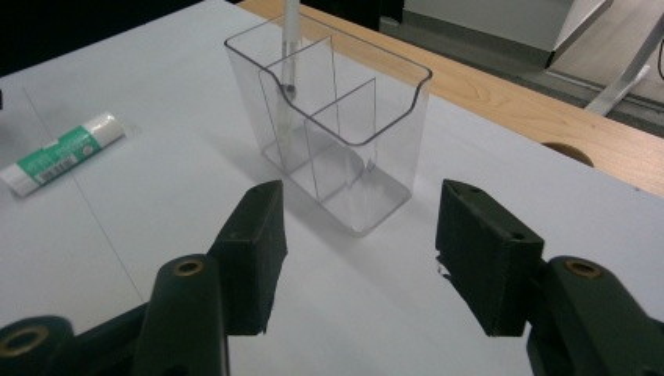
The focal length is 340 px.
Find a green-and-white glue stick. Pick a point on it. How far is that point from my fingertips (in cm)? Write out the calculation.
Where the fingertips would meet: pixel (358, 207), depth: about 11.2 cm
Green-and-white glue stick: pixel (44, 165), depth: about 28.3 cm
Forward = object depth - fingertip depth = 28.3 - 11.2 = 17.1 cm
Right of the fingertips: about -24.9 cm
Down from the fingertips: about -2.5 cm
Total distance = sqrt(forward^2 + right^2 + down^2) = sqrt(17.1^2 + (-24.9)^2 + (-2.5)^2) = 30.3 cm
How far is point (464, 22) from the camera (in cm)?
158.1
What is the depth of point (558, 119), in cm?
32.9
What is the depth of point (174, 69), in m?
0.406
